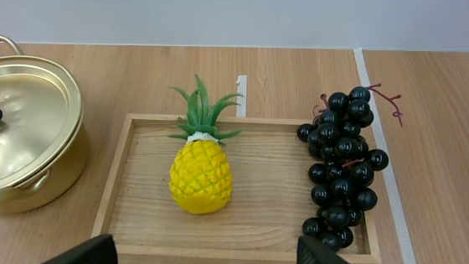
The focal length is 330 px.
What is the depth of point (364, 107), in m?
0.302
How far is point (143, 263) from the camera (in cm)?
30.5
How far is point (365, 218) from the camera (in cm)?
30.4
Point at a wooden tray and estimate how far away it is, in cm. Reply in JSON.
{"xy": [255, 231], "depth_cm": 31.4}
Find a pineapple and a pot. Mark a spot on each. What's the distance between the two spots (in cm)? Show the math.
Pineapple: pixel (201, 175), depth ≈ 28.1 cm
Pot: pixel (29, 135), depth ≈ 29.4 cm
Offset in the image plane ≈ 16.3 cm
Depth offset = 29.4 − 28.1 = 1.3 cm
Total distance = √(offset in the image plane² + depth offset²) = √(16.3² + 1.3²) = 16.4 cm
